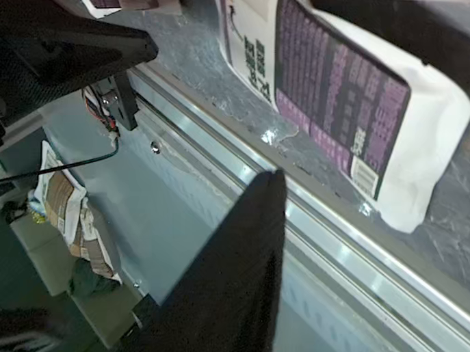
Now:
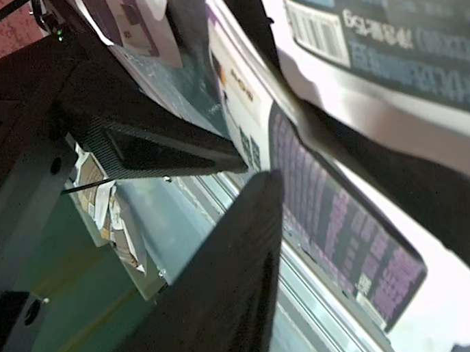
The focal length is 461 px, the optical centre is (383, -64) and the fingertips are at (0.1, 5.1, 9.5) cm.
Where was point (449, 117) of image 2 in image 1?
out of view
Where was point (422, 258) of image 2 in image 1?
[406, 81]
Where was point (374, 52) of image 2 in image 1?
out of view
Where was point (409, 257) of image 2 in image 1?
[396, 84]
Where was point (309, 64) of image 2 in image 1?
out of view
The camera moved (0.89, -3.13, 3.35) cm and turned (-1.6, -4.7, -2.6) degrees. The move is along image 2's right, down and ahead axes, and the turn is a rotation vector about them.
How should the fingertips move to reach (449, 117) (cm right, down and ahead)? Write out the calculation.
In image 1: out of view, so can't triangulate
Estimated depth: about 9.0 cm
Right of the camera: about 1.3 cm
Down from the camera: about 3.3 cm
Offset = (right, down, depth) - fingertips = (1.3, 3.3, 9.0) - (0.1, 5.1, 9.5) = (1.2, -1.8, -0.5) cm
Would closing now pinch that exact spot? no
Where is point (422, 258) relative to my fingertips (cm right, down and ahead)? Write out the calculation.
In image 1: (406, 81)
Lens distortion: small
Without the rotation = (406, 81) rotated by (1.6, 4.7, 2.6) degrees = (437, 70)
Parallax in y = 70 - 258 = -188 px
Pixels from centre = 70 - (-64) = 134 px
Depth = (focal length * move down - pixels from centre * move ahead) / parallax = (461 * (-3.13) - 134 * 3.35) / (-188) = (-1442.93 - 448.9) / (-188) = -1891.83 / (-188) = 10.1 cm
Right of the camera: about 0.9 cm
Down from the camera: about 6.6 cm
Offset = (right, down, depth) - fingertips = (0.9, 6.6, 10.1) - (0.1, 5.1, 9.5) = (0.8, 1.5, 0.6) cm
Would closing now pinch that exact spot? maybe
